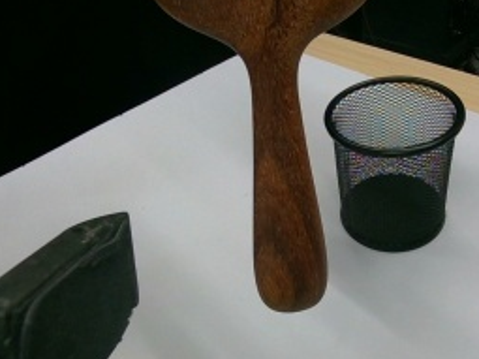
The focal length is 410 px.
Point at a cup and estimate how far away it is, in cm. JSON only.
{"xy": [395, 119], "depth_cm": 31.0}
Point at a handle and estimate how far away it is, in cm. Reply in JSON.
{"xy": [290, 258], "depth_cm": 15.6}
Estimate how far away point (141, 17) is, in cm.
64.8
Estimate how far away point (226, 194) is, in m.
0.383
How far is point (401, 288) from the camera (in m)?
0.284
